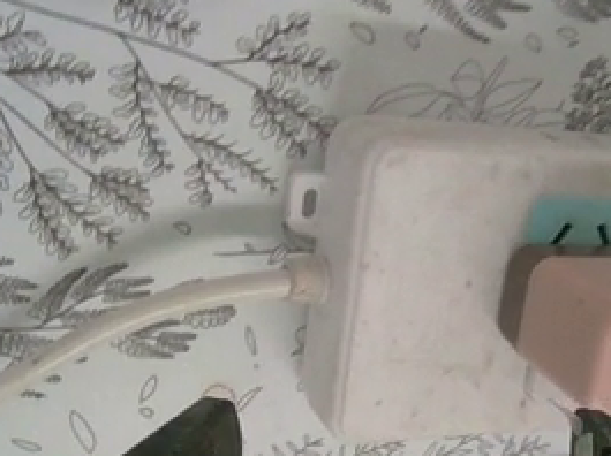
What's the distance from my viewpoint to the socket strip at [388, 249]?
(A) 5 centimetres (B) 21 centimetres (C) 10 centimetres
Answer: B
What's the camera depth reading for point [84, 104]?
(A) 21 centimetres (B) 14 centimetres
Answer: A
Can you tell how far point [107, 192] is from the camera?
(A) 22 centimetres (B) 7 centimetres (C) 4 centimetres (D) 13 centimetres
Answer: A
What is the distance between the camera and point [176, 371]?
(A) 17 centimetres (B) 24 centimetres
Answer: B
